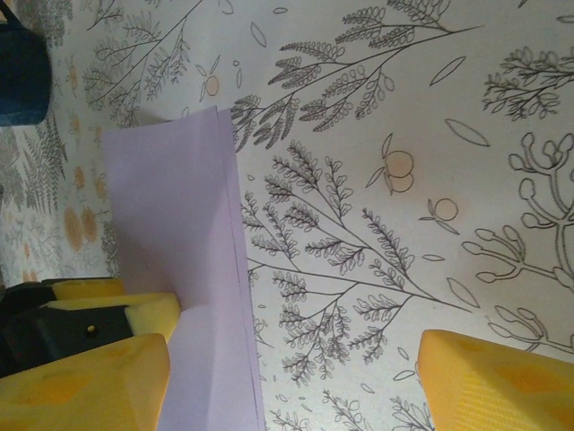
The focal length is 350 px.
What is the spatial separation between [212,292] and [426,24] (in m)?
0.155

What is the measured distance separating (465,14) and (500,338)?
0.092 m

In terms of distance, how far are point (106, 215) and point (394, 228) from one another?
227 millimetres

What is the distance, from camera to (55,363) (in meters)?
0.074

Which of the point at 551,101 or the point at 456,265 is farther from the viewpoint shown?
the point at 456,265

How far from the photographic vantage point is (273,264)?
157 mm

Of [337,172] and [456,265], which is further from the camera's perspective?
[337,172]

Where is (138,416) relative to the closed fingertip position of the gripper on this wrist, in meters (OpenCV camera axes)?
(-0.035, 0.009, -0.017)

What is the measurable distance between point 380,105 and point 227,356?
14.9 centimetres

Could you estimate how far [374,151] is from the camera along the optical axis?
0.386 feet

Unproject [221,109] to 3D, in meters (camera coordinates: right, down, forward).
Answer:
(-0.032, -0.049, 0.163)

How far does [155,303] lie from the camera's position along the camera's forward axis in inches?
7.24

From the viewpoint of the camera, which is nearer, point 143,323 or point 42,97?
point 143,323

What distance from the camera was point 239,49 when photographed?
0.495 feet

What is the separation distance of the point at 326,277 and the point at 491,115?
79mm

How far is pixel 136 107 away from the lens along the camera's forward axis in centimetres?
21.2

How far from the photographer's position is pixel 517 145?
92 mm

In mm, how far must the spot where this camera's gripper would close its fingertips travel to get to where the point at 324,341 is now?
55

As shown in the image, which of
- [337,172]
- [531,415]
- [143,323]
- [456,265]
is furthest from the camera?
[143,323]

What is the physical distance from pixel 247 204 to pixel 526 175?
0.108m

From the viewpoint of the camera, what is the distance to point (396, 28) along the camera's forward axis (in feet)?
0.351

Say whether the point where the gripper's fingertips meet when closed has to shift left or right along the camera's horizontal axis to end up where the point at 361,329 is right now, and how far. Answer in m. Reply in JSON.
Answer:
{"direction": "right", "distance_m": 0.026}

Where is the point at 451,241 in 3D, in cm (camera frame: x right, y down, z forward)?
(4.9, 0.8, 10.6)

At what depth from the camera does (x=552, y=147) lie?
0.285 ft

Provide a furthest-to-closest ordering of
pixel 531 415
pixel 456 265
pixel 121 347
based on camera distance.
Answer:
pixel 456 265
pixel 121 347
pixel 531 415

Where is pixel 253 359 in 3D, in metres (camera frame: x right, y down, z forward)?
(-0.018, 0.073, 0.176)

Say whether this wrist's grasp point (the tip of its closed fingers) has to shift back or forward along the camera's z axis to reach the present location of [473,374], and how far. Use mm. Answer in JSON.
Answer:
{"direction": "back", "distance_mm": 26}
